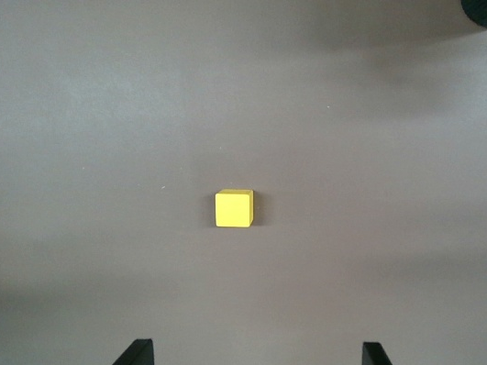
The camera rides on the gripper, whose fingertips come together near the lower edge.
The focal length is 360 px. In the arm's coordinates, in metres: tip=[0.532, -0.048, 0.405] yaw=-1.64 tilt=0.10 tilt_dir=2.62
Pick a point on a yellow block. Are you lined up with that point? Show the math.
Yellow block: pixel (234, 204)
Spot straight below the gripper: (286, 206)
Offset right in the image ~ -0.074 m
Offset up in the image ~ 0.013 m
Image right, in the arm's axes = (cos(yaw), sin(yaw)) = (cos(-1.64), sin(-1.64)) = (-0.069, -0.998)
Image up, in the arm's axes = (-sin(yaw), cos(yaw)) = (0.998, -0.069)
Move = offset right * image right + offset up * image up = -0.074 * (-0.069, -0.998) + 0.013 * (0.998, -0.069) = (0.018, 0.073) m
Target = tip + move = (0.532, -0.048) + (0.018, 0.073) = (0.550, 0.025) m
Distance to move = sqrt(0.018**2 + 0.073**2) = 0.075 m
Lined up (within 0.02 m)? 0.075 >= 0.02, so no
